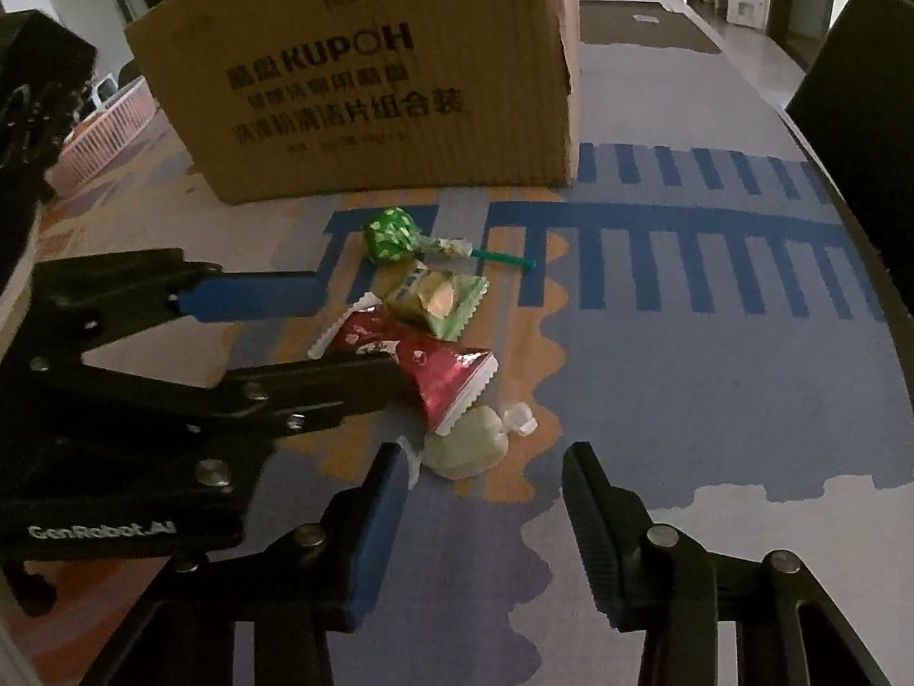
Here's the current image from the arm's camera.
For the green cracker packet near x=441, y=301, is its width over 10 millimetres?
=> yes
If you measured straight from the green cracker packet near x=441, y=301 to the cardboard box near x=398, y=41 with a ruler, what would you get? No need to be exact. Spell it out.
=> one hundred eleven millimetres
